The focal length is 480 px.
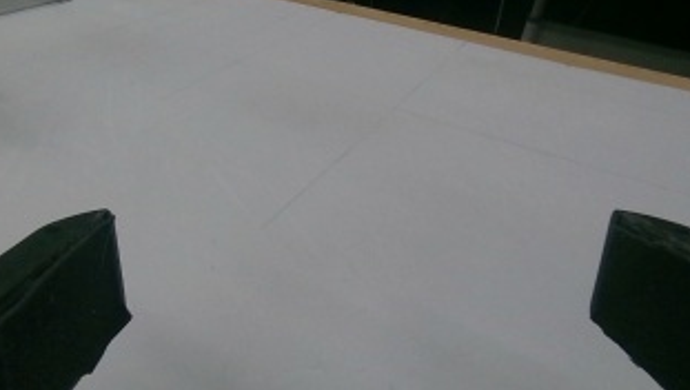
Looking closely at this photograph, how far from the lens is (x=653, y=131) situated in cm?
30.4

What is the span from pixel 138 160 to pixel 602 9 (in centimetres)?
151.3

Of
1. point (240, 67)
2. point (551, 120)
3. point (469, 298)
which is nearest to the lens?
point (469, 298)

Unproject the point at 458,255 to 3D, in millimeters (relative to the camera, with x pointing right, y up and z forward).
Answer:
(45, -25, 196)

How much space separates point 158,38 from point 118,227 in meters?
0.22

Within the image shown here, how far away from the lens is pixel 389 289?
0.18m

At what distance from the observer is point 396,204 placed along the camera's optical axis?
0.721 ft

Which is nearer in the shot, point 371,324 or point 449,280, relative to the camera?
point 371,324

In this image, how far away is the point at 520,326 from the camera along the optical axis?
17.0cm

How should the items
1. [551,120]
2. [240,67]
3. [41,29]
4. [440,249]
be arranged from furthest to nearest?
1. [41,29]
2. [240,67]
3. [551,120]
4. [440,249]

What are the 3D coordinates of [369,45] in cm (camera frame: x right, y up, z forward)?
(1.8, 11.6, 38.1)

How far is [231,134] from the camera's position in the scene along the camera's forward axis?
0.26 m

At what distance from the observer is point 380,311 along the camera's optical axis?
169 mm

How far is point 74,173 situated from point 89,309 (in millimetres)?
168

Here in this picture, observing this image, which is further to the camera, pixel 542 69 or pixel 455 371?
pixel 542 69

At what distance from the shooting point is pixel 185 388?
0.450ft

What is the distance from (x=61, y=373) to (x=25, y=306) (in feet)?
0.04

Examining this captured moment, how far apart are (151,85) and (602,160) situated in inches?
10.47

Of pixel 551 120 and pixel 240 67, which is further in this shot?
pixel 240 67

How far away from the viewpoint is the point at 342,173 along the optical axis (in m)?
0.23

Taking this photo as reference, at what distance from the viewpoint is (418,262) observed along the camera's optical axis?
0.19 metres

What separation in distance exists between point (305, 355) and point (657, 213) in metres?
0.19

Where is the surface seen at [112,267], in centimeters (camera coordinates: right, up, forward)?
(-4.0, -1.2, 8.0)
